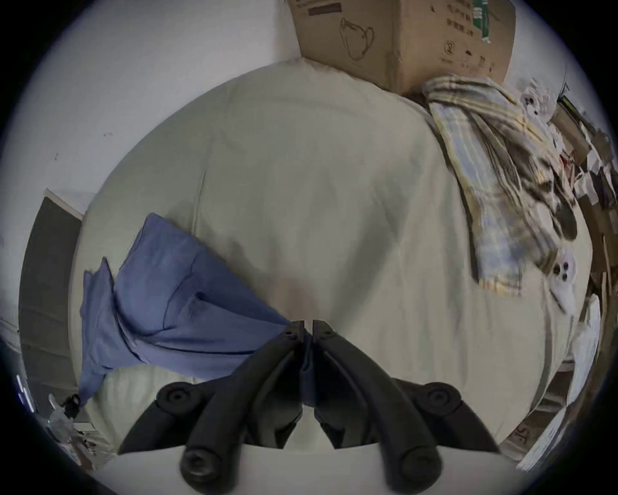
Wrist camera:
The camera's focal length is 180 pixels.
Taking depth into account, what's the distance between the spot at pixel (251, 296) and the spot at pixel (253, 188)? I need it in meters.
approximately 0.127 m
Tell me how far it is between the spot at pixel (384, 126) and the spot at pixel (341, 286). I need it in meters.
approximately 0.236 m
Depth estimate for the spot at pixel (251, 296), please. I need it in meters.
approximately 0.153 m
